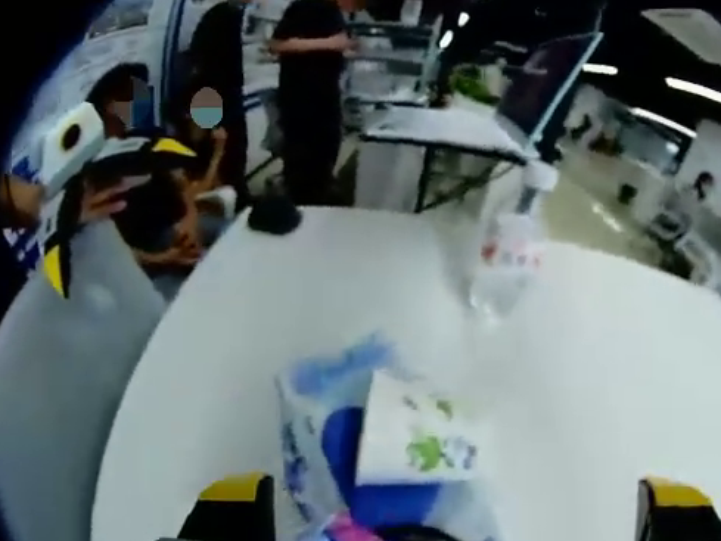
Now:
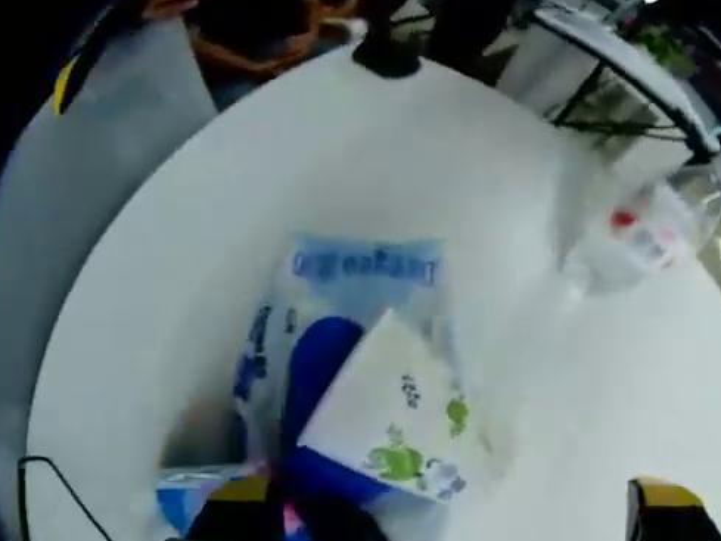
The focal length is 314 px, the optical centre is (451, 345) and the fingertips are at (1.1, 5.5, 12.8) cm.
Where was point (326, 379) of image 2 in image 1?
[354, 440]
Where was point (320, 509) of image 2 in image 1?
[395, 531]
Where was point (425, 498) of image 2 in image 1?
[462, 481]
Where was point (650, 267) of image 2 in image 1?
[525, 272]
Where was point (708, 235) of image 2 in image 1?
[547, 225]
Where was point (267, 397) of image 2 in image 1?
[317, 481]
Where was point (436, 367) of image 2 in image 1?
[416, 384]
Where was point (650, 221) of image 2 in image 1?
[505, 242]
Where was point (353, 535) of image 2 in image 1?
out of view
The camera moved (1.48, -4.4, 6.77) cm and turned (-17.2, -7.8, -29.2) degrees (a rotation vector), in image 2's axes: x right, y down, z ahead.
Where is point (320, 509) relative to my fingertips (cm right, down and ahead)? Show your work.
Same point in image 1: (395, 531)
Lens distortion: significant, but it mostly cancels in the depth
With the camera's turn undone = (395, 531) rotated by (17.2, 7.8, 29.2) degrees = (389, 387)
Parallax in y = 387 − 509 = -122 px
Pixels from centre = 387 − 345 = 42 px
Depth = (focal length × move down − pixels from centre × move ahead) / parallax = (314 × (-4.4) − 42 × 6.77) / (-122) = (-1381.6 − 284.34) / (-122) = -1665.94 / (-122) = 13.7 cm
Right of the camera ≈ -6.7 cm
Down from the camera ≈ 8.6 cm
From the fingertips = (right, down, depth) − fingertips = (-6.7, 8.6, 13.7) − (1.1, 5.5, 12.8) = (-7.8, 3.1, 0.9) cm
Between the fingers? no
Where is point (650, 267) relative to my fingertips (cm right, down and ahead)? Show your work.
Same point in image 1: (525, 272)
Lens distortion: too large to triangulate
Estimated depth ≈ 18.6 cm
Right of the camera ≈ 14.3 cm
Down from the camera ≈ -5.6 cm
From the fingertips = (right, down, depth) − fingertips = (14.3, -5.6, 18.6) − (1.1, 5.5, 12.8) = (13.2, -11.1, 5.8) cm
Between the fingers? no
